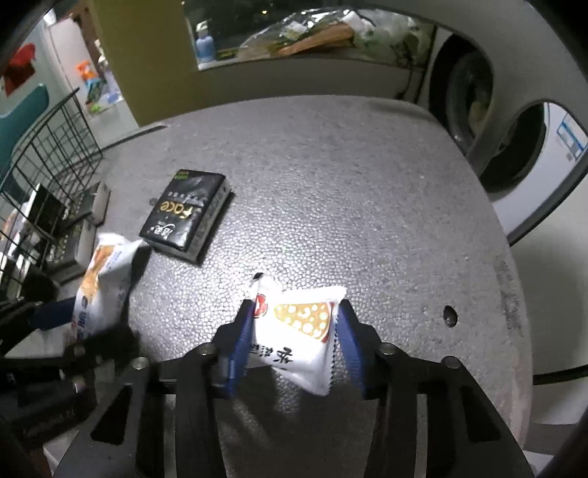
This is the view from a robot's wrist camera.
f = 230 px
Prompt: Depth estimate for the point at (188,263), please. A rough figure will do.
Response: 6 inches

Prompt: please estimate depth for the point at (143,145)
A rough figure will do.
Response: 9 inches

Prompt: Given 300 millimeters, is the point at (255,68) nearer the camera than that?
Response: no

